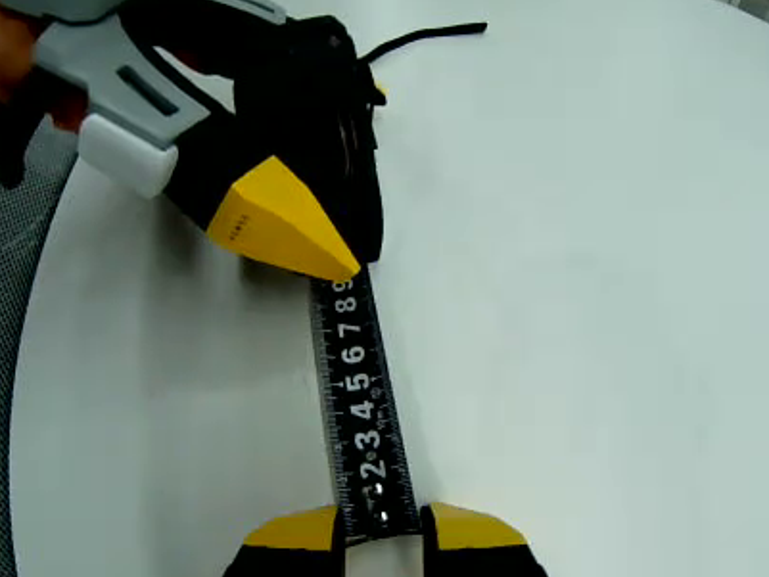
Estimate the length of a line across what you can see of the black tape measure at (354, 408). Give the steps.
True size ≈ 2.2 cm
Edge pixels: (325, 415), (393, 400)
Size in pixels = √((393 − 325)² + (415 − 400)²) = 70 px
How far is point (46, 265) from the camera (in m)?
0.191
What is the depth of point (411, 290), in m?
0.157
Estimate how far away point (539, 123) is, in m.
0.194
